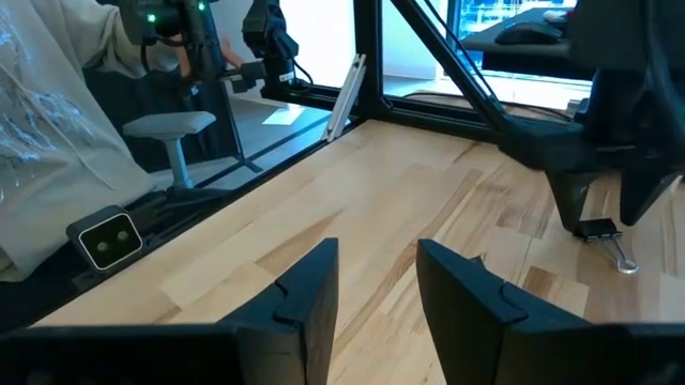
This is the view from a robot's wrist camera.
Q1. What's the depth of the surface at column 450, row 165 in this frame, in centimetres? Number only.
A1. 45.5

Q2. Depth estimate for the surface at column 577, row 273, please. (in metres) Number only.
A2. 0.289

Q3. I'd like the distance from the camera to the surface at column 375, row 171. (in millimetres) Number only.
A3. 456

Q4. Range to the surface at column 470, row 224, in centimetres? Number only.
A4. 35.2

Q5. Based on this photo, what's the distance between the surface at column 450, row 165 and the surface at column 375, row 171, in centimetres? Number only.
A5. 9.9

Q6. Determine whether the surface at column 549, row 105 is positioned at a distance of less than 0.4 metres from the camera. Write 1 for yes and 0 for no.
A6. 0

